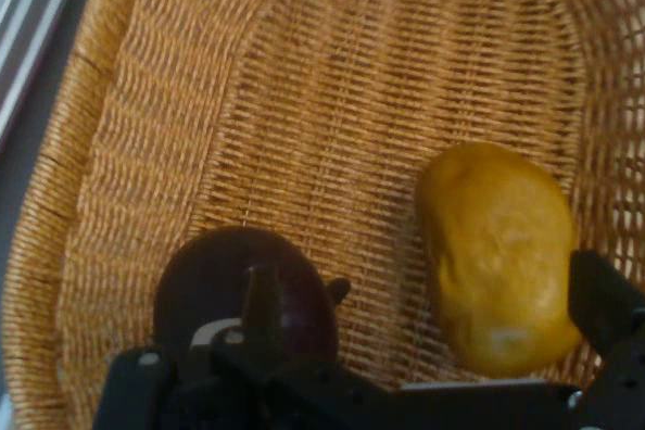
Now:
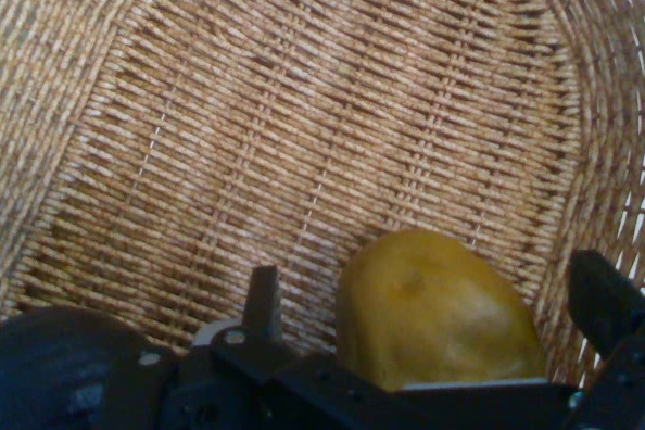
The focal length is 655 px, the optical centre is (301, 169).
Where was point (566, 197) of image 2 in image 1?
[582, 110]
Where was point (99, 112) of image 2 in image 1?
[229, 114]
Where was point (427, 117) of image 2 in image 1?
[464, 73]
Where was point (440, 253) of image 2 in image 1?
[483, 153]
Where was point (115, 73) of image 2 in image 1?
[236, 86]
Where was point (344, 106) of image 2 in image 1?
[401, 77]
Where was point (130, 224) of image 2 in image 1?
[262, 187]
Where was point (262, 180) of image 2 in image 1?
[350, 140]
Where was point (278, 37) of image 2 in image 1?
[345, 39]
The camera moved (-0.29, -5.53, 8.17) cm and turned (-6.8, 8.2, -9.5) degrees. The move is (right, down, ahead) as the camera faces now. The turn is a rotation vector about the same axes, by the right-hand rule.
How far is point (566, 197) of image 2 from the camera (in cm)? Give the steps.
Match in image 1: (582, 110)
Lens distortion: small
Without the rotation = (582, 110) rotated by (6.8, -8.2, 9.5) degrees = (492, 74)
Parallax in y = 74 - 197 = -123 px
Pixels from centre = 74 - 169 = -95 px
Depth = (focal length * move down - pixels from centre * move ahead) / parallax = (655 * (-5.53) - (-95) * 8.17) / (-123) = (-3622.15 - (-776.15)) / (-123) = -2846 / (-123) = 23.1 cm
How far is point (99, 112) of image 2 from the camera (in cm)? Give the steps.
Match in image 1: (229, 114)
Lens distortion: small
Without the rotation = (229, 114) rotated by (6.8, -8.2, 9.5) degrees = (147, 13)
Parallax in y = 13 - 112 = -99 px
Pixels from centre = 13 - 169 = -156 px
Depth = (focal length * move down - pixels from centre * move ahead) / parallax = (655 * (-5.53) - (-156) * 8.17) / (-99) = (-3622.15 - (-1274.52)) / (-99) = -2347.63 / (-99) = 23.7 cm
